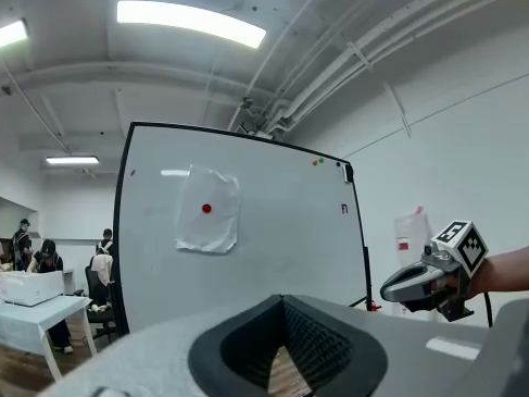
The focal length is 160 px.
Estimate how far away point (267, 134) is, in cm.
256.2
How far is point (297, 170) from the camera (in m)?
0.797
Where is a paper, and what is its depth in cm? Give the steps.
Pixel: (210, 203)
Endpoints: (179, 206), (238, 213)
Span in pixels = √((238 - 179)² + (213 - 206)²) = 59 px
True span ≈ 20.8 cm
Depth = focal length · true span / span in pixels = 160 · 20.8 / 59 = 56.4 cm
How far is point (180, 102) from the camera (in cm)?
210.0
